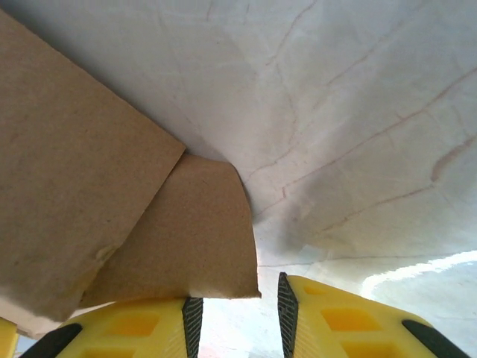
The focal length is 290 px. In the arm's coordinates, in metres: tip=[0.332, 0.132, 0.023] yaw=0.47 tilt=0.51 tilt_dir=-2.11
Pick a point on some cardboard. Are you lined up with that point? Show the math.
Cardboard: at (86, 162)
Going straight down, the gripper lands at: (259, 249)
Error right in the picture ≈ -0.033 m
Error up in the picture ≈ 0.047 m
Picture right, in the arm's axes = (cos(yaw), sin(yaw)) = (cos(0.47), sin(0.47)) = (0.892, 0.453)
Picture up, in the arm's axes = (-sin(yaw), cos(yaw)) = (-0.453, 0.892)
Move = error right * picture right + error up * picture up = -0.033 * (0.892, 0.453) + 0.047 * (-0.453, 0.892) = (-0.051, 0.027) m
New position = tip + move = (0.332, 0.132) + (-0.051, 0.027) = (0.281, 0.159) m
Length of the move = sqrt((-0.051)^2 + 0.027^2) = 0.058 m
Lined up (within 0.02 m)? 0.058 >= 0.02, so no
